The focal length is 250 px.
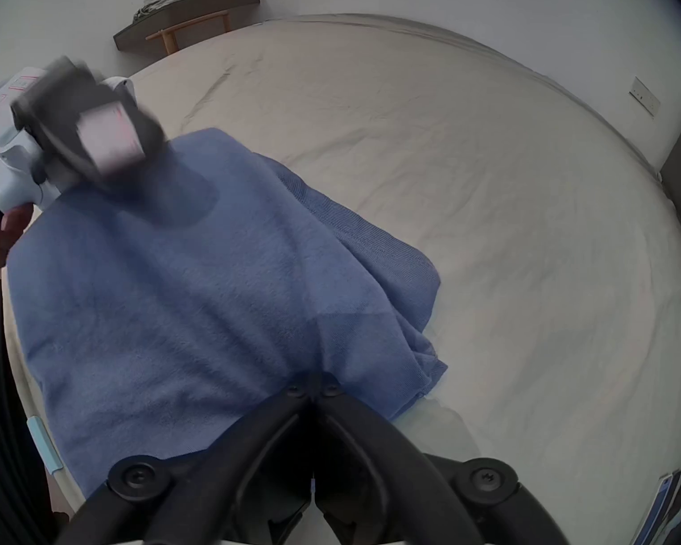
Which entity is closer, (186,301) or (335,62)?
(186,301)

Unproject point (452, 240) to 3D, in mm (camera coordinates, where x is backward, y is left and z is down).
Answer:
(-160, -76, -21)

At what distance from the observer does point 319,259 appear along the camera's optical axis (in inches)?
5.06

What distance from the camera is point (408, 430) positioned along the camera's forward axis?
10.6cm

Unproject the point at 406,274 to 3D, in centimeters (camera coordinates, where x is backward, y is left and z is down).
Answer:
(-13.7, -3.7, 0.1)

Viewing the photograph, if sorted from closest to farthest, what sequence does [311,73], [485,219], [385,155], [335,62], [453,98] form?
[485,219] < [385,155] < [453,98] < [311,73] < [335,62]

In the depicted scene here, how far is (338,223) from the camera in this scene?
0.509 ft

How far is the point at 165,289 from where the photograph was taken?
0.117 metres

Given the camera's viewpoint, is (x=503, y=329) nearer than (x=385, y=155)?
Yes

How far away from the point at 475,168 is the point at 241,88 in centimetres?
32.4

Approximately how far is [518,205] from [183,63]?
0.784 meters

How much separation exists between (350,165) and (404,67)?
33.2 centimetres

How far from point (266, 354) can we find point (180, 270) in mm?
67

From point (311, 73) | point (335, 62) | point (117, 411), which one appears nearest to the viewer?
point (117, 411)

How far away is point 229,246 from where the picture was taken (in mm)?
132

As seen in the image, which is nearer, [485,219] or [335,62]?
[485,219]

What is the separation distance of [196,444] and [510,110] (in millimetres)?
530

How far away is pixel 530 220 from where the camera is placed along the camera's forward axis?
17.5cm

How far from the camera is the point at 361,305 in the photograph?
0.120m

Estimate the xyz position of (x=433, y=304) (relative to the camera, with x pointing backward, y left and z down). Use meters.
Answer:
(-0.135, -0.052, 0.018)

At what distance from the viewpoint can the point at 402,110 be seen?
247mm

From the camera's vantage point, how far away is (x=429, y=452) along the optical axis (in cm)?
10.0

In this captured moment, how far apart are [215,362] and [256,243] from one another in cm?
6.7
